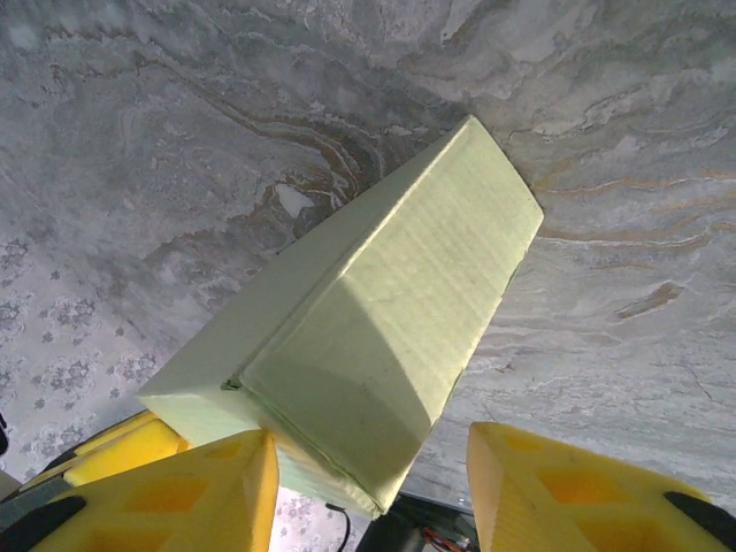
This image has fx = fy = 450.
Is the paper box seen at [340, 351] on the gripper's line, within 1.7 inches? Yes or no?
Yes.

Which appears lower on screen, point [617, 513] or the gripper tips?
Point [617, 513].

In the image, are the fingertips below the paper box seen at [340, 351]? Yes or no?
Yes.

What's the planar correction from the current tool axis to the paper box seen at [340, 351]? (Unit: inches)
0.3 inches left and 0.8 inches up.

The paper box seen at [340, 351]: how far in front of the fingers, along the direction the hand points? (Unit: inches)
0.2 inches.

